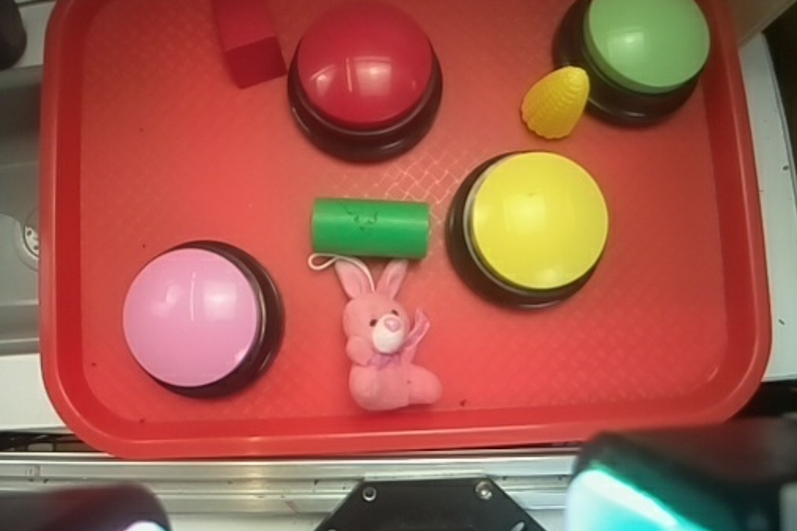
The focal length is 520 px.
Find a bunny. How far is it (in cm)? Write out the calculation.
Position in the image: (384, 341)
Opposite edges: (382, 274), (397, 407)
Size in pixels = √((397 - 382)² + (407 - 274)²) = 134 px
True size ≈ 7.3 cm
Depth = focal length × true size / size in pixels = 520 × 7.3 / 134 = 28.3 cm
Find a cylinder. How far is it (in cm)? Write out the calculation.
Position in the image: (371, 230)
Opposite edges: (311, 226), (429, 232)
Size in pixels = √((429 - 311)² + (232 - 226)²) = 118 px
True size ≈ 6.2 cm
Depth = focal length × true size / size in pixels = 520 × 6.2 / 118 = 27.3 cm
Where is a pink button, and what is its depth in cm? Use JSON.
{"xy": [194, 318], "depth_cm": 26.1}
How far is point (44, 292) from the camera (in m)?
0.278
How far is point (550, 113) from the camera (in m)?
0.283
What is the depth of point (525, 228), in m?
0.264
